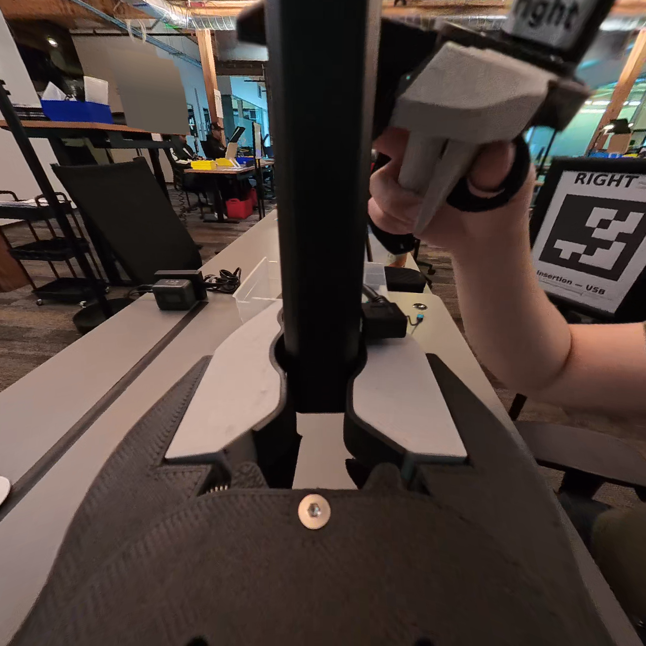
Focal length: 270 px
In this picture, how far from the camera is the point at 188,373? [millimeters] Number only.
85

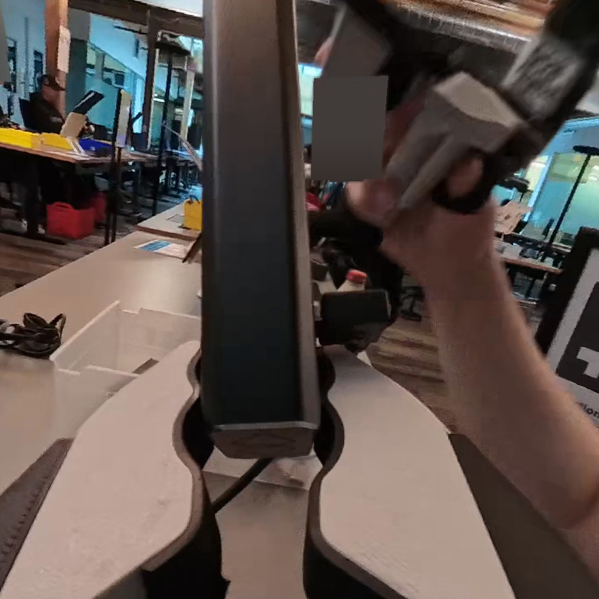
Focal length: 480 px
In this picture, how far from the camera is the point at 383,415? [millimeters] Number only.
97

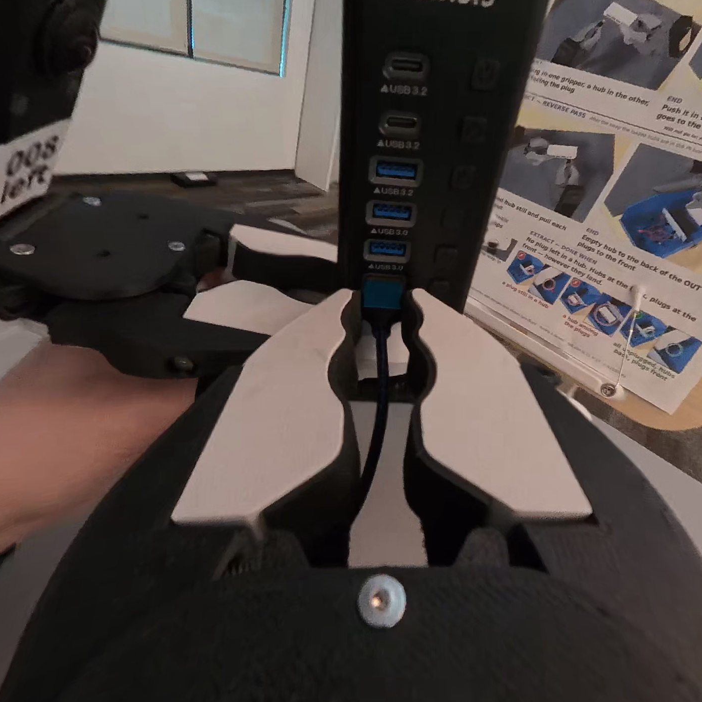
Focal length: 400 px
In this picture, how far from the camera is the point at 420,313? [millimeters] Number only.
112

